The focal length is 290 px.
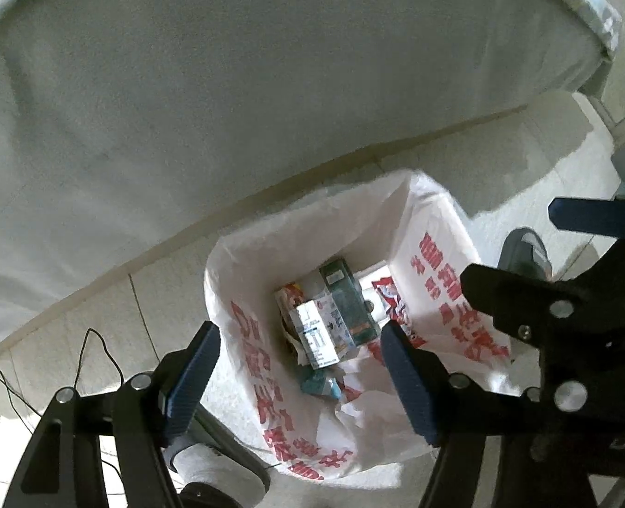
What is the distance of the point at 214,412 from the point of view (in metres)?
0.387

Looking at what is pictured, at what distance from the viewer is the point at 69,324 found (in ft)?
1.329

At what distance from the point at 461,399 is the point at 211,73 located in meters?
0.157

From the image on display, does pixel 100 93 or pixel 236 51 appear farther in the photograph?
pixel 236 51

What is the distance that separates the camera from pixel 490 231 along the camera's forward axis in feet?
1.533

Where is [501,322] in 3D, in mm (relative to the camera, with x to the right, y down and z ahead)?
(60, 21, 74)

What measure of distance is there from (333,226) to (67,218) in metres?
0.217

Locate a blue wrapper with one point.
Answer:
(319, 386)

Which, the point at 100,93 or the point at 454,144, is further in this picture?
the point at 454,144

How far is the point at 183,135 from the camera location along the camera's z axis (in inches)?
5.28

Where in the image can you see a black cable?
(81,354)

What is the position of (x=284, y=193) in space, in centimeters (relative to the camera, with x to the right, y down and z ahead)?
(-4.4, -9.5, 44.2)

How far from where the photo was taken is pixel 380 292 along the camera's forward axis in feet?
1.253

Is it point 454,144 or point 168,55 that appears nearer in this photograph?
point 168,55

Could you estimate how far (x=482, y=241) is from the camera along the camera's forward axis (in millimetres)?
462

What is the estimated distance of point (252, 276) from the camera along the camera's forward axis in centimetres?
28.4

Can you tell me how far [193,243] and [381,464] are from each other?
1.369ft

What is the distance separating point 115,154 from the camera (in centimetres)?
11.6

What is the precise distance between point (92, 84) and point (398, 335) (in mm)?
155
